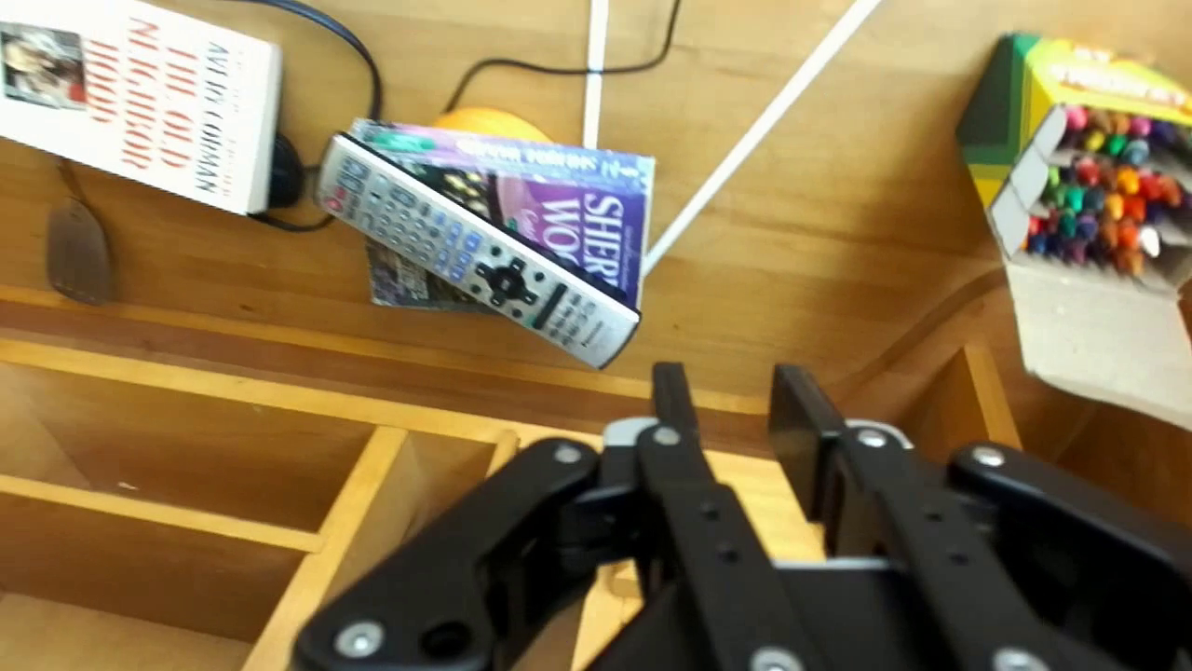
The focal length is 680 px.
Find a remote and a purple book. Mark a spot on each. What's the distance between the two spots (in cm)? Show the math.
Remote: pixel (535, 287), depth ≈ 38.9 cm
Purple book: pixel (564, 194), depth ≈ 37.0 cm
Gap in the image plane ≈ 5.2 cm
Depth gap = 38.9 − 37.0 = 1.9 cm
Total distance = √(gap in the image plane² + depth gap²) = √(5.2² + 1.9²) = 5.5 cm
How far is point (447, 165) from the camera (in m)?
0.369
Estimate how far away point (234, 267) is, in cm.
56.3
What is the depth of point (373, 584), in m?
0.089
